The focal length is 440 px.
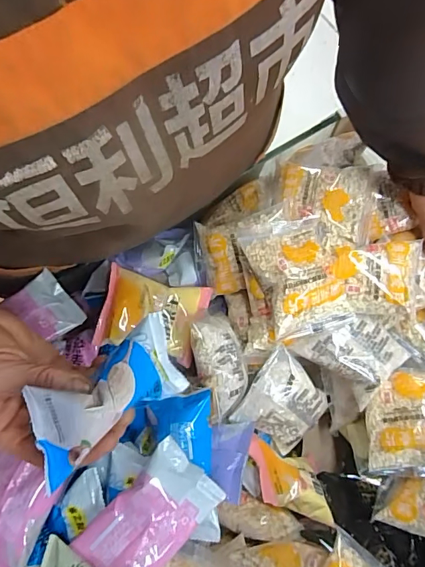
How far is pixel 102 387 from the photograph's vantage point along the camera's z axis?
10.41 inches

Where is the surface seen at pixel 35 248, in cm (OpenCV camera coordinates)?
(-14.2, -2.8, 35.5)

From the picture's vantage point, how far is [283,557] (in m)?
0.357

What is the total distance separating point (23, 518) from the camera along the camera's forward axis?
330 mm

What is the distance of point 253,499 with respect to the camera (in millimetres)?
429

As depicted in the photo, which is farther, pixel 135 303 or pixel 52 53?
pixel 135 303

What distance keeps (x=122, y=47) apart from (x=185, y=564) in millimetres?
346

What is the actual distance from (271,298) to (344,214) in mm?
122

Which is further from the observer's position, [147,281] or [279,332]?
[147,281]

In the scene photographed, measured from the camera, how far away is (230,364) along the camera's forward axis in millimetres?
415

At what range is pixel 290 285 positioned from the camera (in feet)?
1.254

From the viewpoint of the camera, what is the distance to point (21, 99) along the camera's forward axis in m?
0.196

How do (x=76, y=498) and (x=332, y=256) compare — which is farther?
(x=332, y=256)

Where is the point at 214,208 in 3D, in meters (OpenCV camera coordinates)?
(0.003, -0.081, 0.481)

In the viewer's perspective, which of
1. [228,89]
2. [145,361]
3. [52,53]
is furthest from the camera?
[145,361]

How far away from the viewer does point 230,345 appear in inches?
16.74

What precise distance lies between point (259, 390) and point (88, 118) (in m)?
0.289

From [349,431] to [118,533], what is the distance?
0.839 feet

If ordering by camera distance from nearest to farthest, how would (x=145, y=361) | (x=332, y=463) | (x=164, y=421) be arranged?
1. (x=145, y=361)
2. (x=164, y=421)
3. (x=332, y=463)

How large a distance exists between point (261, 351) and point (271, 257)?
9.5 centimetres

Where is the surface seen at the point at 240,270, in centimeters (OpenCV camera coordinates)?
(2.8, -1.3, 44.0)

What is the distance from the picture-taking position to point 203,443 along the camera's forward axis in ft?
1.254

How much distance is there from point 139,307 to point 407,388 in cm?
26.4
